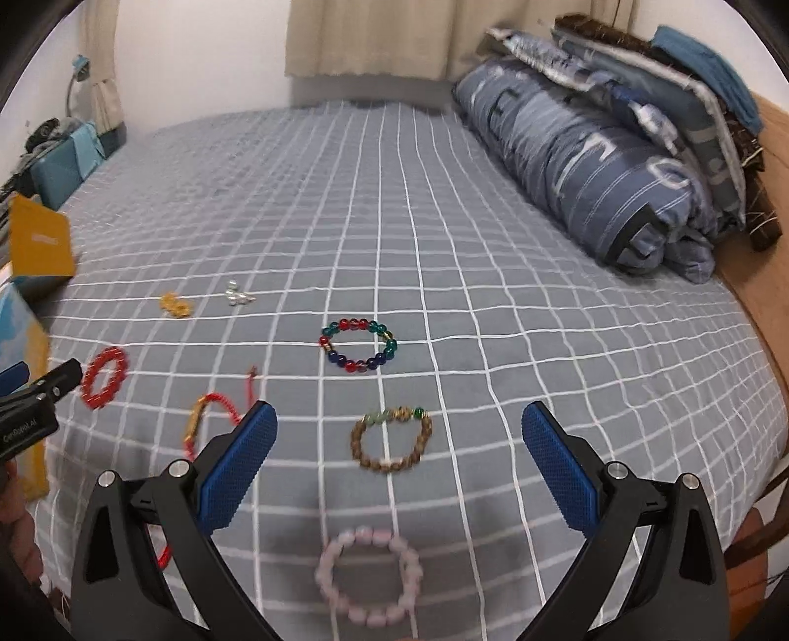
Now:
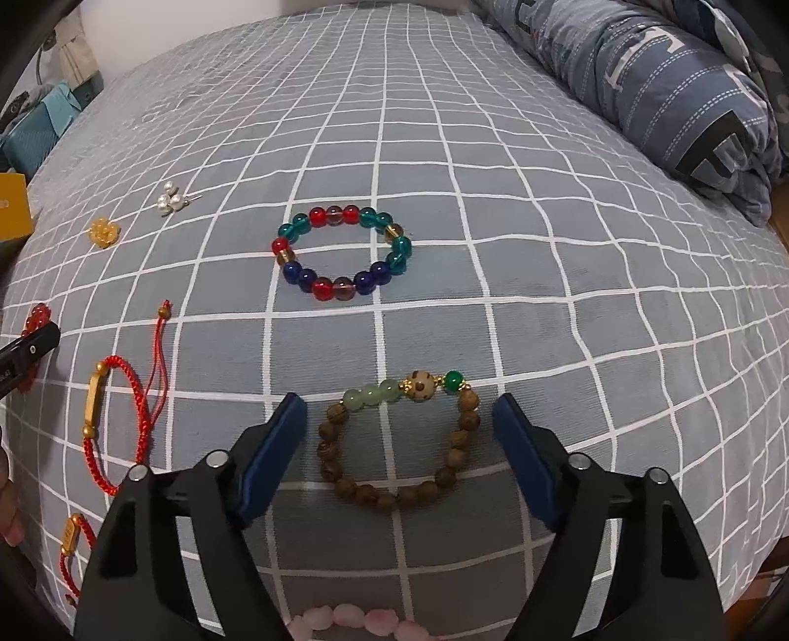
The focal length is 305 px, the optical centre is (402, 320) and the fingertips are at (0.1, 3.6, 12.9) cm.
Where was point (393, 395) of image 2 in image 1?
[388, 418]
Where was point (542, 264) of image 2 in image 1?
[471, 352]
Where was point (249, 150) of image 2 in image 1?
[288, 264]
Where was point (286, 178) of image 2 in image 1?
[320, 294]
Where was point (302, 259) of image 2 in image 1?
[337, 348]
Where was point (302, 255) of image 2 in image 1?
[337, 346]
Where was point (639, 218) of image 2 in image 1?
[550, 312]
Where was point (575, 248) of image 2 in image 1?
[495, 340]
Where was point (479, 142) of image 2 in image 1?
[442, 268]
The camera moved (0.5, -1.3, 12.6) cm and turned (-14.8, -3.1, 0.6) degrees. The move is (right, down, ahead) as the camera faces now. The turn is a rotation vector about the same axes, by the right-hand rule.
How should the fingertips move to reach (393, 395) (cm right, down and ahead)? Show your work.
Match in image 1: (388, 418)
Lens distortion: too large to triangulate
Estimated depth ≈ 11.4 cm
Right of the camera = (x - centre x) · depth / focal length = (393 - 402) · 11.4 / 305 = -0.3 cm
Down from the camera = (y - centre y) · depth / focal length = (395 - 320) · 11.4 / 305 = 2.8 cm
Offset = (right, down, depth) - fingertips = (-0.3, 2.8, 11.4) - (0.1, 3.6, 12.9) = (-0.4, -0.8, -1.5) cm
Would closing now pinch that exact spot? maybe
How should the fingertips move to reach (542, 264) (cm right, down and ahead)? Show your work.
Match in image 1: (471, 352)
Lens distortion: too large to triangulate
Estimated depth ≈ 14.6 cm
Right of the camera ≈ 7.3 cm
Down from the camera ≈ -2.9 cm
Offset = (right, down, depth) - fingertips = (7.3, -2.9, 14.6) - (0.1, 3.6, 12.9) = (7.2, -6.5, 1.7) cm
Would closing now pinch that exact spot? no
